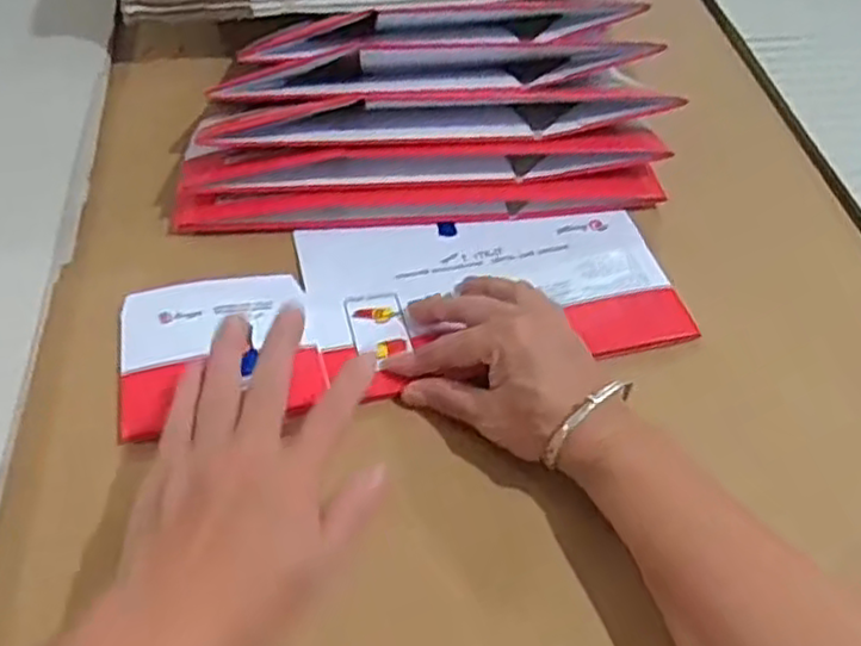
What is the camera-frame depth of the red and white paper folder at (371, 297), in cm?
52.1
